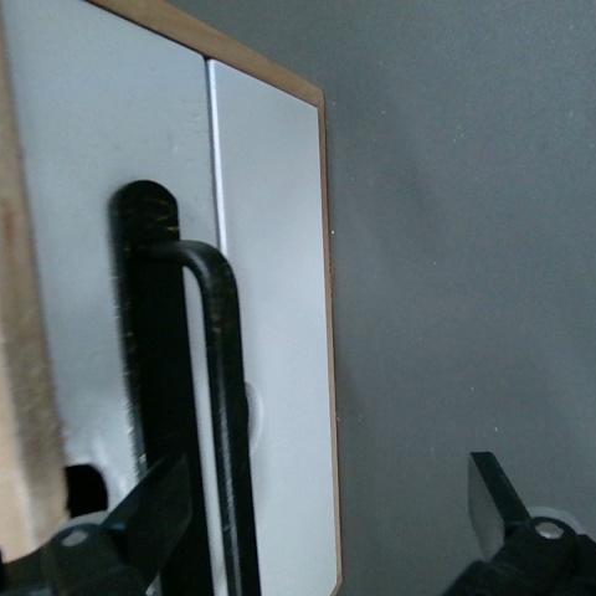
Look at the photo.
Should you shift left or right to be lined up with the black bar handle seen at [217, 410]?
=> left
